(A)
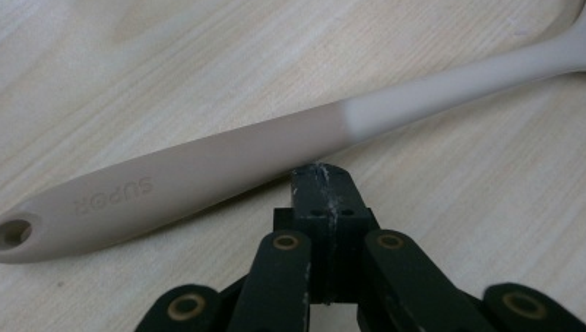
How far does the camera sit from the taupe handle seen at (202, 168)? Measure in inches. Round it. 4
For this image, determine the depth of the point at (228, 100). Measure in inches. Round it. 5
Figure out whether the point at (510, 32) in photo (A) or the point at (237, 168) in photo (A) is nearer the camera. point at (237, 168) in photo (A)
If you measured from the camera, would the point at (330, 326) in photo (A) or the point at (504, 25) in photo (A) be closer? point at (330, 326) in photo (A)
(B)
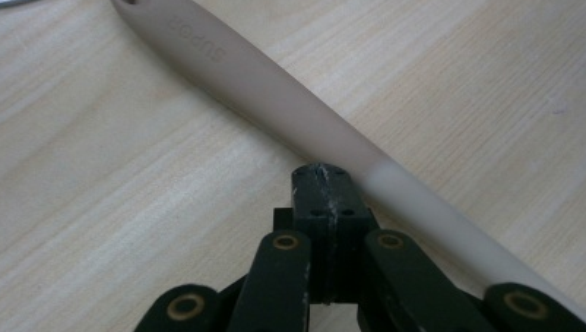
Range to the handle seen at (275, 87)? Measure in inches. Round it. 4
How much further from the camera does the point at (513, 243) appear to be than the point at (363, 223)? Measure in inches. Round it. 2
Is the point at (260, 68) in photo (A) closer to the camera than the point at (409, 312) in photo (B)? No
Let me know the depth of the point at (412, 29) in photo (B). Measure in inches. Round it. 5
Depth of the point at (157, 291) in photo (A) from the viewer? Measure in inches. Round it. 4
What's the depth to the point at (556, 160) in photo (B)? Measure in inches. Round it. 5
